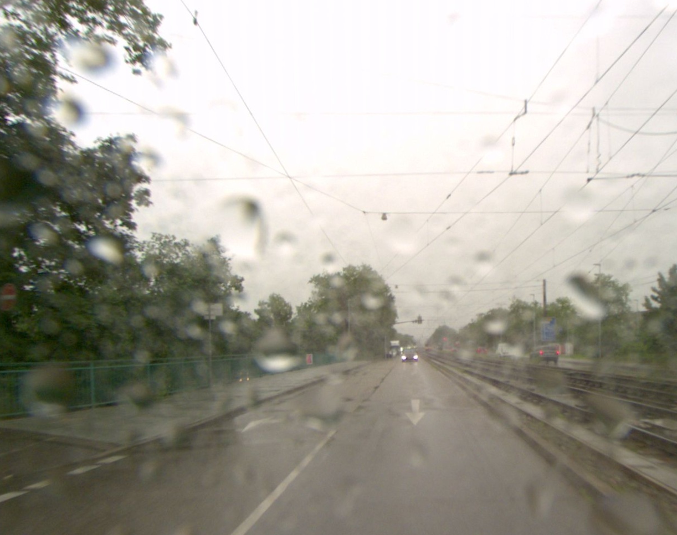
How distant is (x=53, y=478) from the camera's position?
7.97 metres

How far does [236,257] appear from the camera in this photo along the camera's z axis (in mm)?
24453

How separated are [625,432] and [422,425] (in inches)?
160

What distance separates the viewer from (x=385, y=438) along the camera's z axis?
351 inches

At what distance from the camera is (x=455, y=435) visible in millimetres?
8959

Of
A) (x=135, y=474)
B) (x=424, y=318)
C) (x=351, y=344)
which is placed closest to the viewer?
(x=135, y=474)

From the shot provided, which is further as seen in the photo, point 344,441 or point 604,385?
point 604,385

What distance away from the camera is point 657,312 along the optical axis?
1210 inches

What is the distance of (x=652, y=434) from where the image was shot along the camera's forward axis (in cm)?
712

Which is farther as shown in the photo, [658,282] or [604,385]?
[658,282]

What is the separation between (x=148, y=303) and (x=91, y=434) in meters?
10.3

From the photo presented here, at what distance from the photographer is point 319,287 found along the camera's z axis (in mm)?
79334

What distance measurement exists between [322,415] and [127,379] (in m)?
6.59

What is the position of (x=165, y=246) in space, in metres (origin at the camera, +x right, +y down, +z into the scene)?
(-7.11, -0.71, 23.62)

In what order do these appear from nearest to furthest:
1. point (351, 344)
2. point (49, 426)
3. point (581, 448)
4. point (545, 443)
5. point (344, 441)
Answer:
point (581, 448), point (545, 443), point (344, 441), point (49, 426), point (351, 344)

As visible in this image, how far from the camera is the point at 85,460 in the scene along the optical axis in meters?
8.85

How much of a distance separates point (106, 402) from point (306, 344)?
46.1 metres

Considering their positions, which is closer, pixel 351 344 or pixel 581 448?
pixel 581 448

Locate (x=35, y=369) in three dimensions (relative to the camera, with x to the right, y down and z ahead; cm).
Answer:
(-714, 259, 1332)

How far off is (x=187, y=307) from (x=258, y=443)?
500 inches

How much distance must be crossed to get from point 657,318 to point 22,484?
33.2 meters

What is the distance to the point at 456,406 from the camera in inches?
527

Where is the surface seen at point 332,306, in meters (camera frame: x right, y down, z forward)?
(-0.39, 5.91, 74.71)
